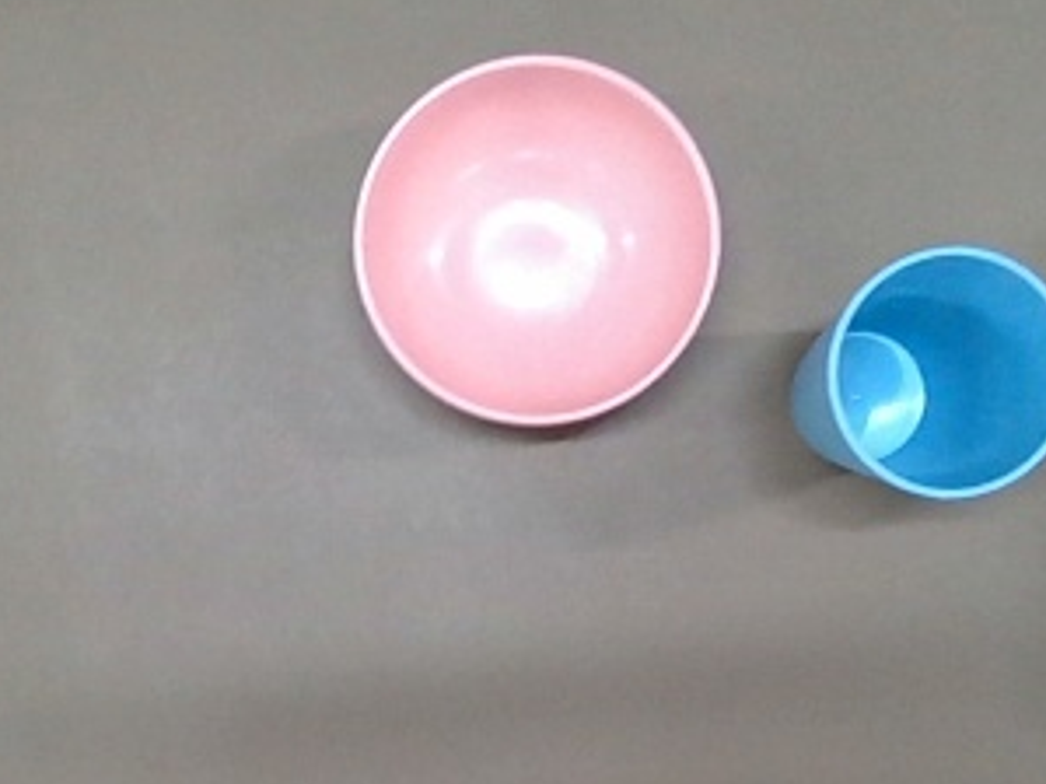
Is the claim 'the blue cup is not on the right side of the photo' correct? No
If someone looks at a mirrored copy of this photo, which side, left or right, should they search for the blue cup? Left
